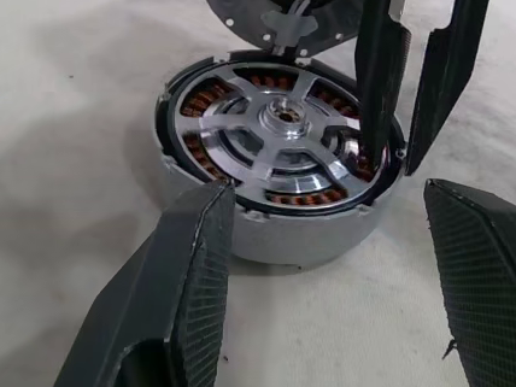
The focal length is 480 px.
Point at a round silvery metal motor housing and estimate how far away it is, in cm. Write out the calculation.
Pixel: (259, 122)
Endpoints: (177, 77), (373, 229)
Span in the image = sqrt((373 - 177)^2 + (229 - 77)^2) = 248 px
Real span: about 9.5 cm
Distance from the camera = focal length * real span / span in the image = 480 * 9.5 / 248 = 18.4 cm
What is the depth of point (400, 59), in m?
0.161
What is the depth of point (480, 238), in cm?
7.8
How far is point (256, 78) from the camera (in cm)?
19.7
